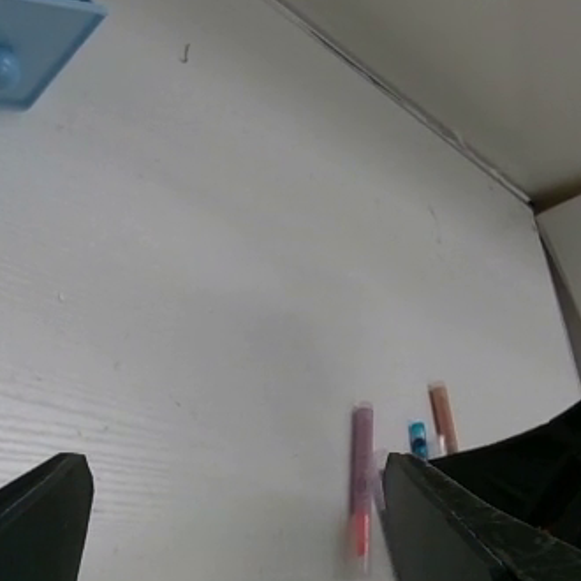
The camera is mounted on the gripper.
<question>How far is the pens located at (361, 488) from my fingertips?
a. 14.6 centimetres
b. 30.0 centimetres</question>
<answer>b. 30.0 centimetres</answer>
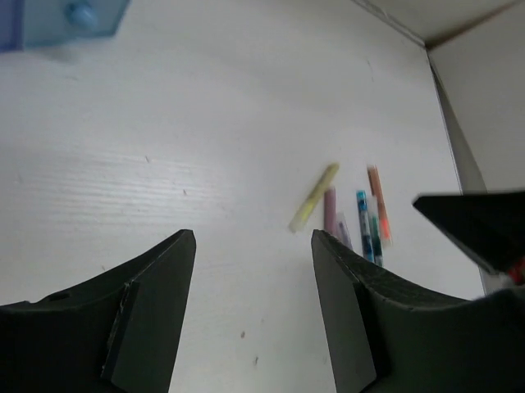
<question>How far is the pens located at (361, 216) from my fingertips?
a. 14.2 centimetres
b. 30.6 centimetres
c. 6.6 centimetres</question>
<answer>b. 30.6 centimetres</answer>
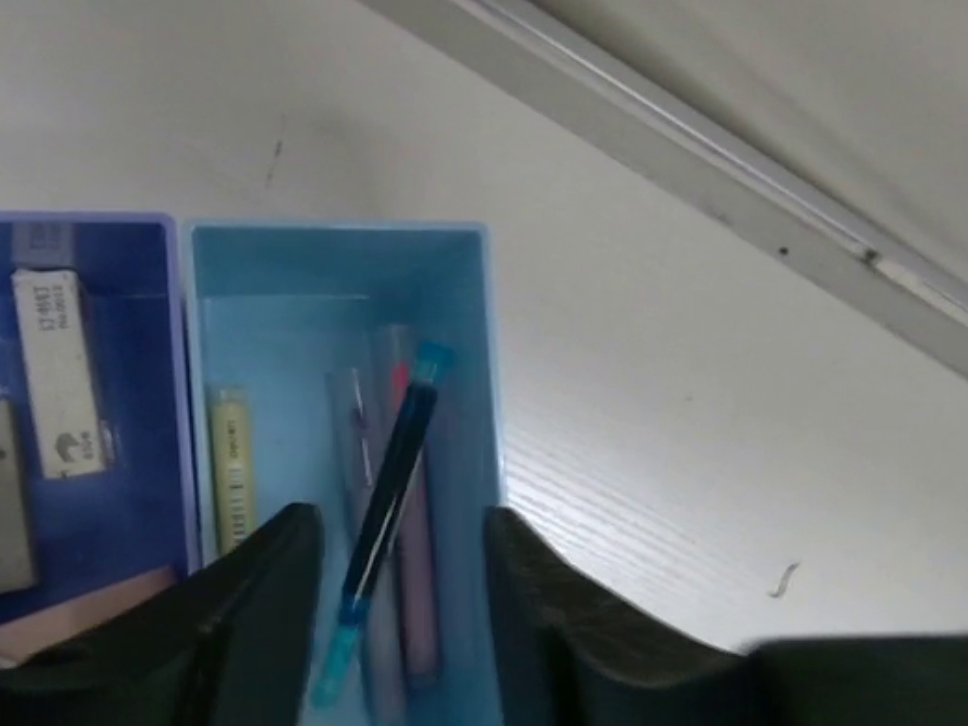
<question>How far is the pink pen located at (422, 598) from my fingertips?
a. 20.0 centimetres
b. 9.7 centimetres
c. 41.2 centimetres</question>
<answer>b. 9.7 centimetres</answer>
